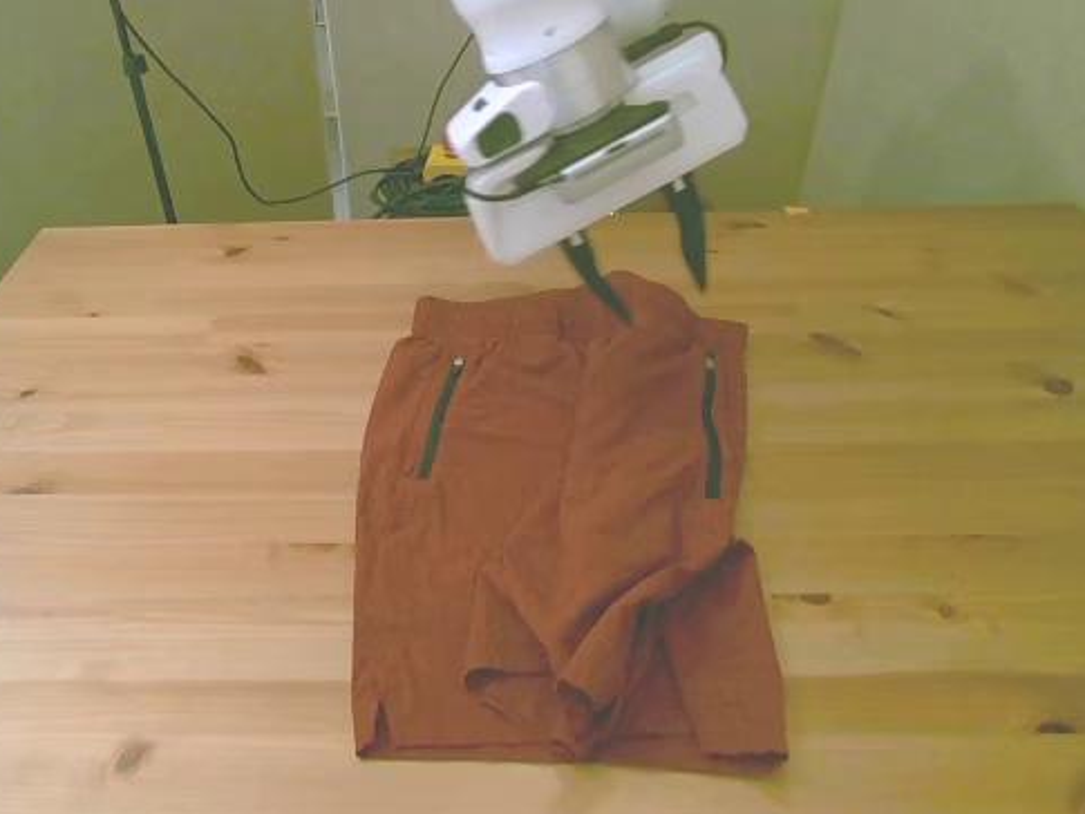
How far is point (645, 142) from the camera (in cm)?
60.8
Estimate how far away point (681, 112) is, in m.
0.605
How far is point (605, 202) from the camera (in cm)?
62.0
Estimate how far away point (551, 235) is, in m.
0.625
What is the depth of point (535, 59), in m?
0.555
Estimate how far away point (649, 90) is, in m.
0.594
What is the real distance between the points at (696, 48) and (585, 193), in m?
0.122
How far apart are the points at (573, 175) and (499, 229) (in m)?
0.063
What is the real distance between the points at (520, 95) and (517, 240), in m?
0.104
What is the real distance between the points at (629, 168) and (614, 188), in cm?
1.7
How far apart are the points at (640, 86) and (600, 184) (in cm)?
7.1
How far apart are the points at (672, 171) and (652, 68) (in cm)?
7.2
